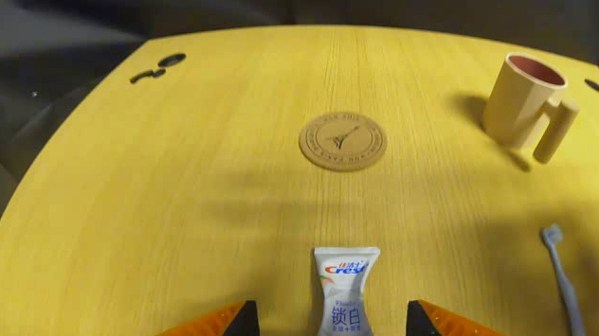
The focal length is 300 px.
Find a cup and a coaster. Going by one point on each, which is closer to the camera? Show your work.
Cup: pixel (522, 105), depth: about 26.9 cm
Coaster: pixel (343, 141), depth: about 31.6 cm
Comparison: 26.9 < 31.6
Closer: cup
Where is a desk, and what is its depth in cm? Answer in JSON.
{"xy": [129, 204], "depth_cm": 24.6}
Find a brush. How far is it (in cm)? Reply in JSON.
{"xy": [563, 280], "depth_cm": 19.8}
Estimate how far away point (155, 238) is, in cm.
22.5
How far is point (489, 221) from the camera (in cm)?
25.0
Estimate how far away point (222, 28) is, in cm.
53.5
